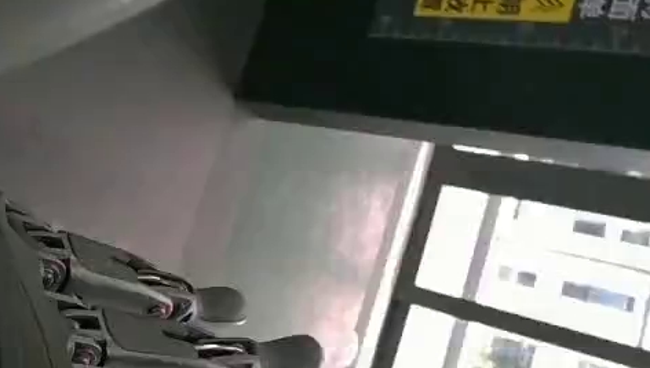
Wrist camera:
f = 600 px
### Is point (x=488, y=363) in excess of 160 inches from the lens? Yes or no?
No.

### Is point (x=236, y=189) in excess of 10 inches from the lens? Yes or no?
Yes.

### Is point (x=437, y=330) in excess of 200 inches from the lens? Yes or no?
No.

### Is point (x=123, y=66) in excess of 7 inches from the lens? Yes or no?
Yes.

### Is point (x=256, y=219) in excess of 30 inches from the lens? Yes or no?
No.

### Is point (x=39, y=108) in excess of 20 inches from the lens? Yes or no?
No.

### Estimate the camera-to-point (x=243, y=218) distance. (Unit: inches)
18 inches.

